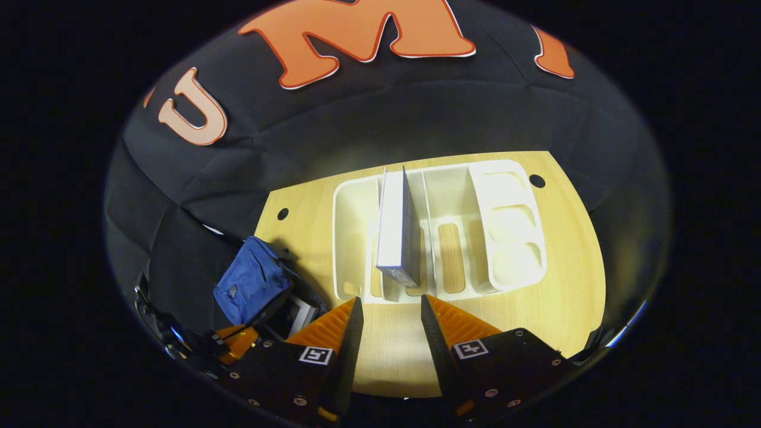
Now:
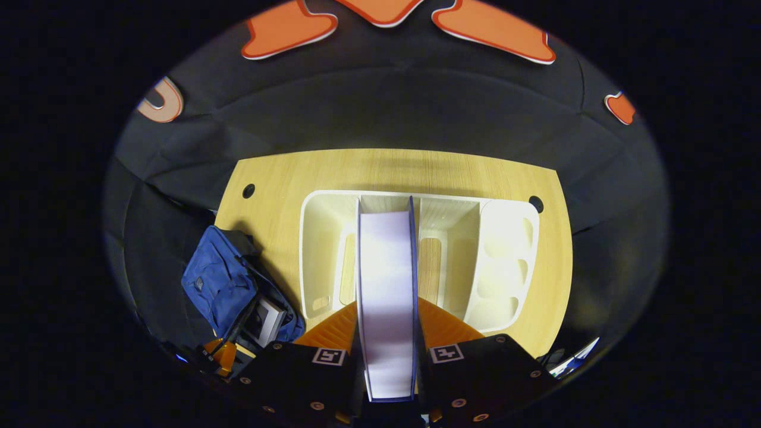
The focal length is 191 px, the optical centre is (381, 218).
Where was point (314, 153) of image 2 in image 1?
[338, 176]
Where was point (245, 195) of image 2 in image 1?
[279, 218]
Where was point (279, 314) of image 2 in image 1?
[311, 310]
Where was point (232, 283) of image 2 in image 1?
[266, 285]
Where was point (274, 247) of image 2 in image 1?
[309, 252]
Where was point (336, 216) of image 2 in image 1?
[363, 215]
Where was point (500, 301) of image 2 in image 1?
[521, 247]
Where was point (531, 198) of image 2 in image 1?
[532, 177]
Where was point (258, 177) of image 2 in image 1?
[290, 202]
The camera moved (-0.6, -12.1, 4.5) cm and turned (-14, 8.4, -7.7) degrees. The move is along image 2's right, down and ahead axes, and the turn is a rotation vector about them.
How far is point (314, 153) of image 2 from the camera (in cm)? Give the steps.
In image 1: (338, 176)
Lens distortion: too large to triangulate
Depth ≈ 50.3 cm
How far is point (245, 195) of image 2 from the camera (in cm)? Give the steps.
In image 1: (279, 218)
Lens distortion: too large to triangulate
Depth ≈ 49.3 cm
